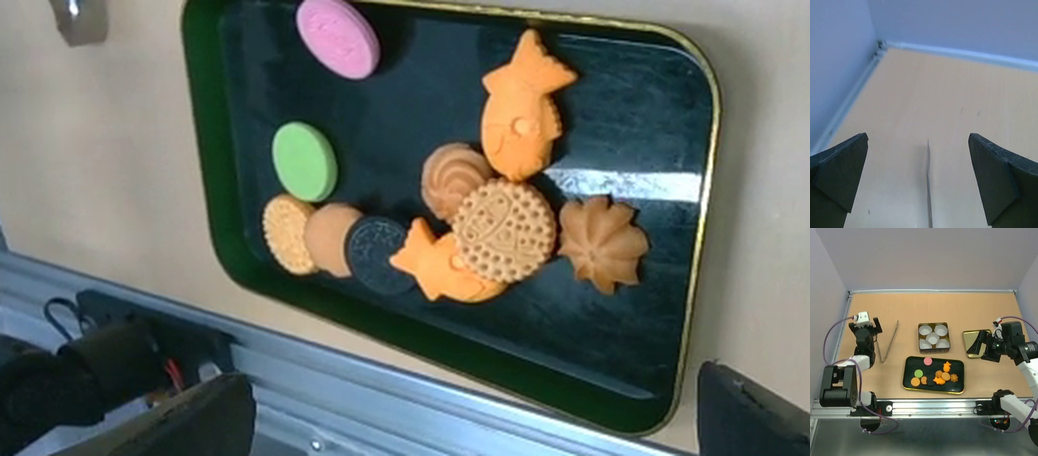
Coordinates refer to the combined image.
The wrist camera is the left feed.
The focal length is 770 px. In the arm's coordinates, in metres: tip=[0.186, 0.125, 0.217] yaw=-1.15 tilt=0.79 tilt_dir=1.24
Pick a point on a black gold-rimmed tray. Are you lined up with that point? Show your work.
Black gold-rimmed tray: pixel (649, 125)
Going straight down, the gripper lands at: (783, 184)
Gap right in the image ≈ -0.054 m
Gap up in the image ≈ 0.018 m
Image right, in the arm's axes = (cos(yaw), sin(yaw)) = (cos(-1.15), sin(-1.15)) = (0.408, -0.913)
Image up, in the arm's axes = (-sin(yaw), cos(yaw)) = (0.913, 0.408)
Move = gap right × image right + gap up × image up = -0.054 × (0.408, -0.913) + 0.018 × (0.913, 0.408) = (-0.006, 0.057) m
Goal = tip + move = (0.186, 0.125) + (-0.006, 0.057) = (0.180, 0.182) m
Length of the move = √((-0.006)² + 0.057²) = 0.057 m
Lined up (within 0.02 m)? 0.057 ≥ 0.02, so no
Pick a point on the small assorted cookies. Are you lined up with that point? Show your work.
Small assorted cookies: pixel (505, 228)
Going straight down, the gripper lands at: (783, 184)
Gap right in the image ≈ -0.114 m
Gap up in the image ≈ -0.031 m
Image right, in the arm's axes = (cos(yaw), sin(yaw)) = (cos(-1.15), sin(-1.15)) = (0.408, -0.913)
Image up, in the arm's axes = (-sin(yaw), cos(yaw)) = (0.913, 0.408)
Move = gap right × image right + gap up × image up = -0.114 × (0.408, -0.913) + (-0.031) × (0.913, 0.408) = (-0.075, 0.091) m
Goal = tip + move = (0.186, 0.125) + (-0.075, 0.091) = (0.111, 0.216) m
Length of the move = √((-0.075)² + 0.091²) = 0.118 m
Lined up (within 0.02 m)? 0.118 ≥ 0.02, so no
